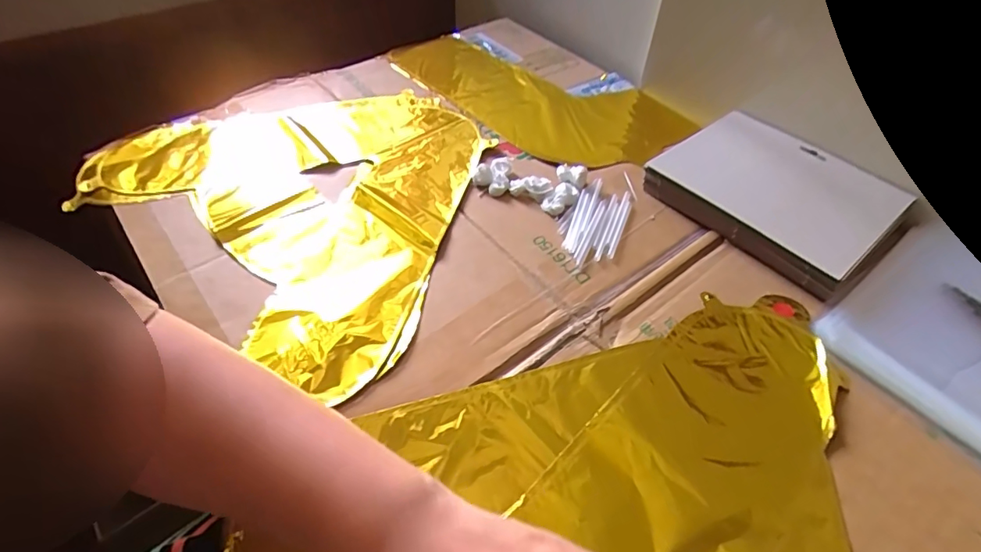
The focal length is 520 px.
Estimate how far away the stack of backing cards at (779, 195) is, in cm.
50.0
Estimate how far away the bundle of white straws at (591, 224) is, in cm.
48.5
